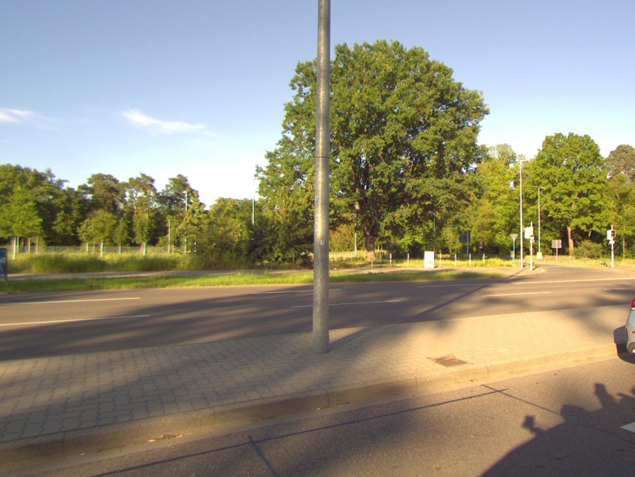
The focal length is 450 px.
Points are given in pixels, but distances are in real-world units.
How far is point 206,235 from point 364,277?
10.5m

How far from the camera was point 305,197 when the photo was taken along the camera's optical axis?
30147 mm

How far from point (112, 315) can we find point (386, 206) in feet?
132

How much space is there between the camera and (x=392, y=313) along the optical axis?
8892mm

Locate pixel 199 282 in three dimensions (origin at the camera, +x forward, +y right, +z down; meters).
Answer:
(16.52, -4.12, 1.48)

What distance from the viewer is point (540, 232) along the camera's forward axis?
75972 millimetres

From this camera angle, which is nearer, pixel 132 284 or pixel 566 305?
pixel 566 305

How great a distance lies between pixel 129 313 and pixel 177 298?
239 cm

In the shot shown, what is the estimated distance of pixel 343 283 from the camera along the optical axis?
633 inches

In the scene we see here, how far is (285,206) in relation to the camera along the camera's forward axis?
27.1 meters

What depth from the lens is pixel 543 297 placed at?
1157cm

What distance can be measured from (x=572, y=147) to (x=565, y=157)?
2058 mm

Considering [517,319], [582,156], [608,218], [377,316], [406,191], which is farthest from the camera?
[608,218]

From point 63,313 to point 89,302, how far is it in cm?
167

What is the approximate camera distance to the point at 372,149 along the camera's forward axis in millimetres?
38766

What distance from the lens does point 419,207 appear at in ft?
159

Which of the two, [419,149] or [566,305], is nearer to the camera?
[566,305]

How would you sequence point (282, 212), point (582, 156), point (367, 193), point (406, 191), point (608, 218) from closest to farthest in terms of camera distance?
point (282, 212) → point (406, 191) → point (367, 193) → point (582, 156) → point (608, 218)

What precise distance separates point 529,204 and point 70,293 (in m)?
77.2

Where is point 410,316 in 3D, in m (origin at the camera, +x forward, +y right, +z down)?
(8.53, 1.78, 1.44)

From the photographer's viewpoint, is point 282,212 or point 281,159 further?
point 281,159

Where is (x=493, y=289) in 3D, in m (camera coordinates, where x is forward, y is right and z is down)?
(13.64, 5.52, 1.53)

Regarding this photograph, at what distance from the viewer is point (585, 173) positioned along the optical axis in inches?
2750
